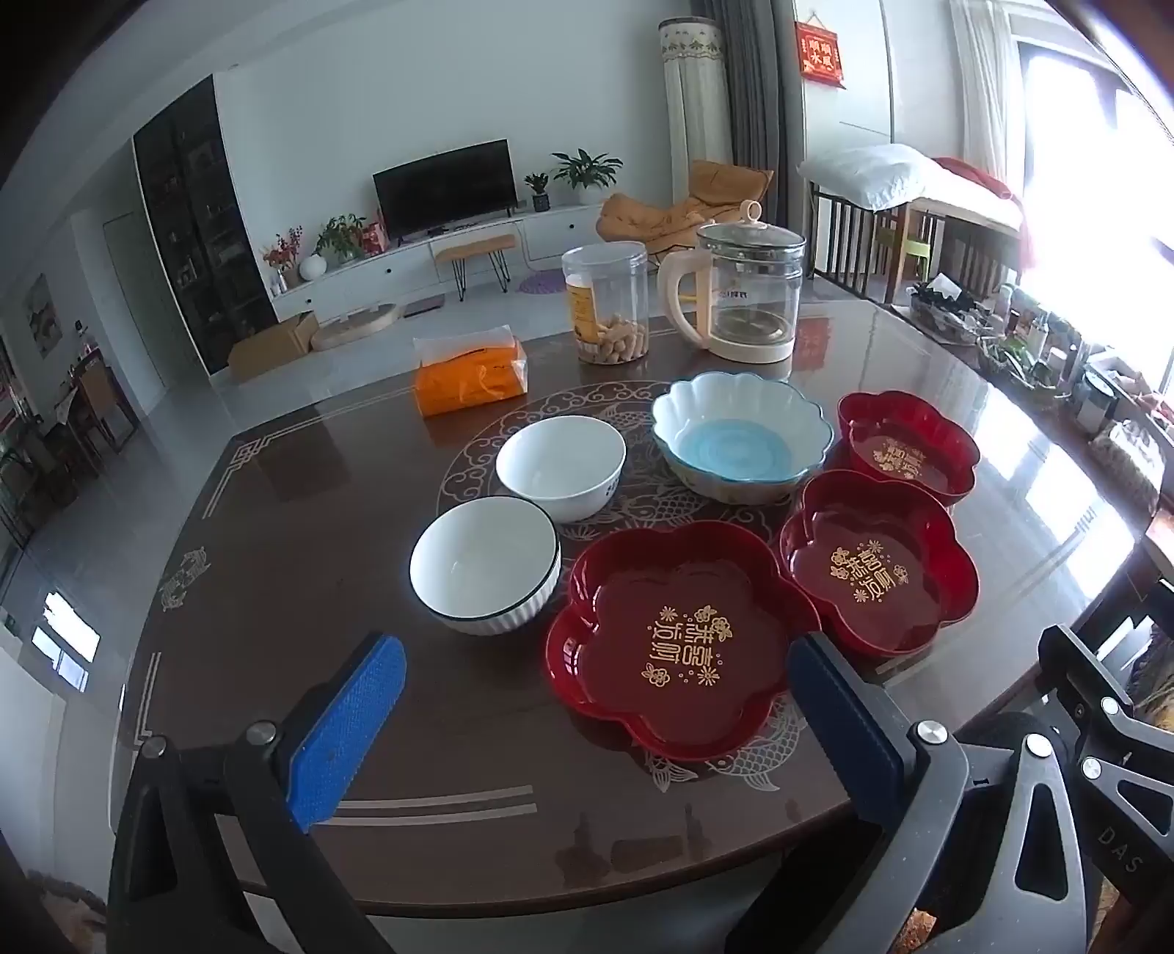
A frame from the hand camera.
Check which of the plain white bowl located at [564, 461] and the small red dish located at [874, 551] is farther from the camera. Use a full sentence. Seen from the camera, of the plain white bowl located at [564, 461] and the small red dish located at [874, 551] the further one is the plain white bowl.
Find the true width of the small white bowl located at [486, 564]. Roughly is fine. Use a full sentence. Width-wise, the small white bowl located at [486, 564] comes in at 113 millimeters.
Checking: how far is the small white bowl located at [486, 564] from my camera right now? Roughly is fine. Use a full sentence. From where the picture was taken, the small white bowl located at [486, 564] is about 350 millimeters away.
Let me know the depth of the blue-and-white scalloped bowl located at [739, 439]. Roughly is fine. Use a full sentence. The z-distance from the camera to the blue-and-white scalloped bowl located at [739, 439] is 454 millimeters.
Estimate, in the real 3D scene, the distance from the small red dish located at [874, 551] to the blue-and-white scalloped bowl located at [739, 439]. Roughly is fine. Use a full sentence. Between the small red dish located at [874, 551] and the blue-and-white scalloped bowl located at [739, 439], the distance is 183 millimeters.
